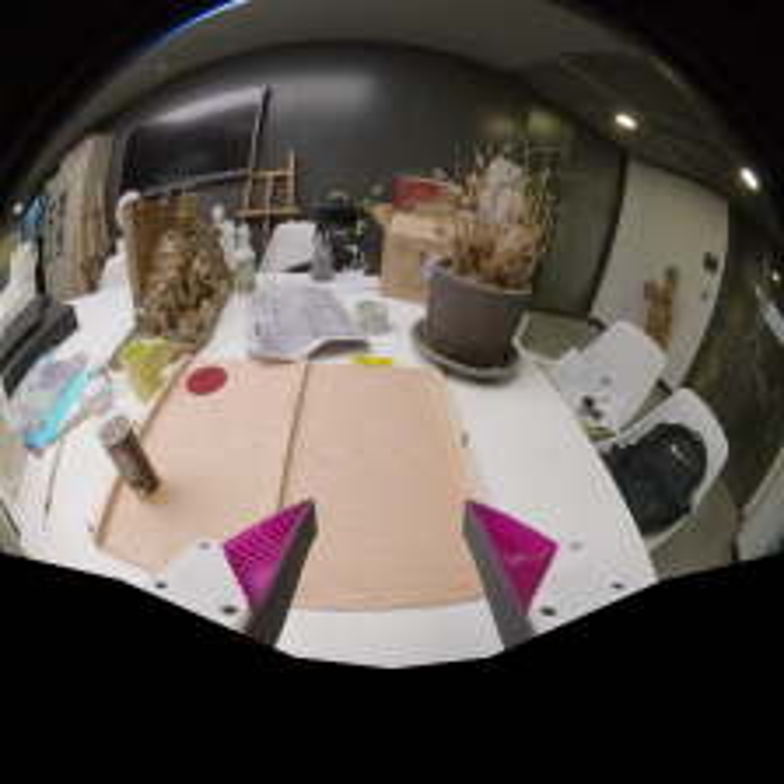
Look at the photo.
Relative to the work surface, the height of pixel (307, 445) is 0.0 centimeters.
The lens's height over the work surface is 35.6 centimeters.
